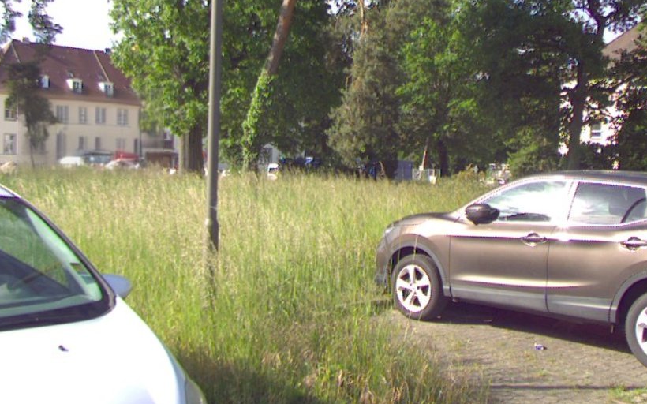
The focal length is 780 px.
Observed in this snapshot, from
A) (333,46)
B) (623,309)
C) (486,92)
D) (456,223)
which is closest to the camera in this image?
(623,309)

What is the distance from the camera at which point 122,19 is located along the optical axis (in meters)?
33.5

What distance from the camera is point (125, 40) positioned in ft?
118

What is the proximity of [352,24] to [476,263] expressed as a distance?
2320 cm

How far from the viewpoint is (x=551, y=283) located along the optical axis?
23.5ft

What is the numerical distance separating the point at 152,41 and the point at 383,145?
29.0m

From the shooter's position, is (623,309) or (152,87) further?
(152,87)

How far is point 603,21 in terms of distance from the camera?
38.6 metres

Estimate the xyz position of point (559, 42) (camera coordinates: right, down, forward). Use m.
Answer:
(11.10, -7.24, 36.91)

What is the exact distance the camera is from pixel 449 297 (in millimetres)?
8643

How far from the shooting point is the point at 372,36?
28.6 m

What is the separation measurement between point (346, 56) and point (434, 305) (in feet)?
79.9

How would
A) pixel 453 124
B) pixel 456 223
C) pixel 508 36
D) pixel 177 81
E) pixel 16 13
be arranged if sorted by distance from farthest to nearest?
pixel 453 124 → pixel 16 13 → pixel 508 36 → pixel 177 81 → pixel 456 223

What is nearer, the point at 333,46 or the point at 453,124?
the point at 333,46

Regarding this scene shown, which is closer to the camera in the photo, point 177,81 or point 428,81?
point 177,81

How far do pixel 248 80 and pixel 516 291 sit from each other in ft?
96.1

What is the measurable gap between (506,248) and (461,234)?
1.90ft

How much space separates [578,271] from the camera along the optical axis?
6.91m

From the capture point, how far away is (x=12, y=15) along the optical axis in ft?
147

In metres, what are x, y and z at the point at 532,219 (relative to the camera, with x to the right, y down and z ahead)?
(1.93, 0.15, 7.28)

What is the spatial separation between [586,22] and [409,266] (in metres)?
32.1

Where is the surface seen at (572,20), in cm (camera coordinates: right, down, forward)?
(1059, -743, 3343)

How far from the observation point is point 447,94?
6307 cm
